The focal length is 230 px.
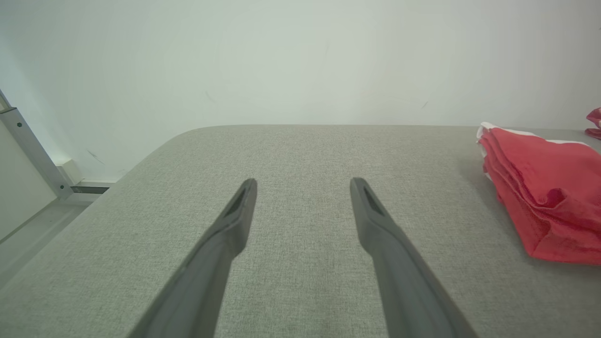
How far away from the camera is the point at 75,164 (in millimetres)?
756

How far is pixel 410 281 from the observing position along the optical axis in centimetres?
6.2

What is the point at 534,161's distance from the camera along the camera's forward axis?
228 mm

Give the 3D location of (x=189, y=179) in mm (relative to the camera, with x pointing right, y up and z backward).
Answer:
(-156, -2, -316)

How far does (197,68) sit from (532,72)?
0.861 metres

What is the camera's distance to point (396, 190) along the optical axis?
0.886 ft

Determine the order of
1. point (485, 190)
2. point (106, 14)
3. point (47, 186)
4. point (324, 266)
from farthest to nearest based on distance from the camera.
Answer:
point (47, 186)
point (106, 14)
point (485, 190)
point (324, 266)

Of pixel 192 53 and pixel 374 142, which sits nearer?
pixel 374 142

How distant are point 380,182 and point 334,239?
10.6cm

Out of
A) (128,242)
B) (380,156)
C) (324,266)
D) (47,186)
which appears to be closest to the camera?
(324,266)

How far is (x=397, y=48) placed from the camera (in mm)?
543

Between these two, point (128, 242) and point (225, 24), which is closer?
point (128, 242)

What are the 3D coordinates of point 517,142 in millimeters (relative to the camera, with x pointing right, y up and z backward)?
(246, 41, -249)

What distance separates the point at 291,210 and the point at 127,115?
0.681 meters

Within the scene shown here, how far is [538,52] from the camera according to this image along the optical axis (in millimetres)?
524

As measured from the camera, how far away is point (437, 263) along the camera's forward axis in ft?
0.650

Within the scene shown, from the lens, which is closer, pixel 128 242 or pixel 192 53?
pixel 128 242

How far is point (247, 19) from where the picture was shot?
1.718ft

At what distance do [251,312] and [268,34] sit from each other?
0.580 meters

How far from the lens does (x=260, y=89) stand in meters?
0.607

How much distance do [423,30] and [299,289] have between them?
62.1 cm

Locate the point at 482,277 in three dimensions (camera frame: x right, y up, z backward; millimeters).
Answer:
(154, -84, -187)

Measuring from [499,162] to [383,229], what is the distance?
0.851 ft
